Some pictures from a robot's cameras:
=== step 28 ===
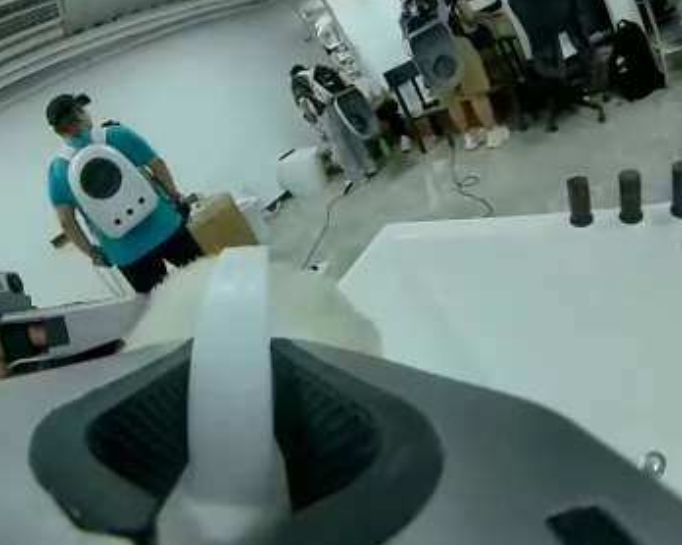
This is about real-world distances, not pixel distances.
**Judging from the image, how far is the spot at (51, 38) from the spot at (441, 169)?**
3.22 m

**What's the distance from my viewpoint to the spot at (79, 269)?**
1.89 m

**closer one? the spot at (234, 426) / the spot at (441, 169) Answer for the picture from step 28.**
the spot at (234, 426)

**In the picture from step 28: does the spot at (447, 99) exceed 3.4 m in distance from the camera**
no

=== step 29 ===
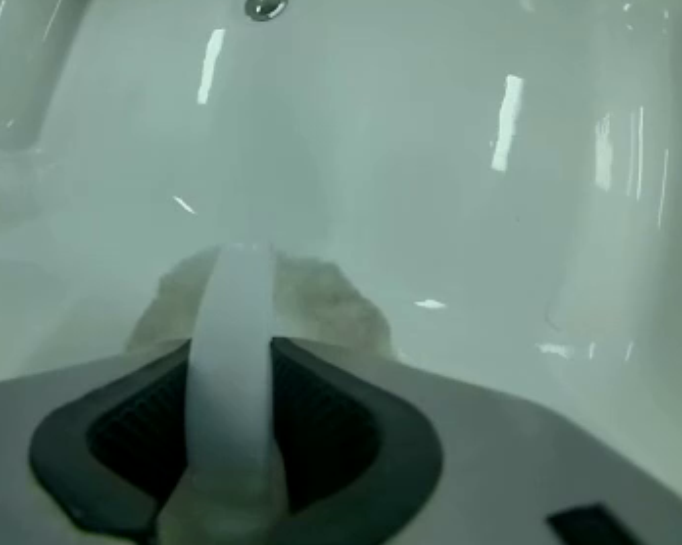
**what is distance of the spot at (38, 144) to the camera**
0.36 m

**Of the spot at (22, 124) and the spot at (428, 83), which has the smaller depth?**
the spot at (428, 83)

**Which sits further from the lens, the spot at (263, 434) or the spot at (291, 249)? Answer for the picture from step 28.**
the spot at (291, 249)

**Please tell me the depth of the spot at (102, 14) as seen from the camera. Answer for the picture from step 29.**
0.30 m

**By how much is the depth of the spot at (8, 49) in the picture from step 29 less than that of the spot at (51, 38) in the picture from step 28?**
0.79 m

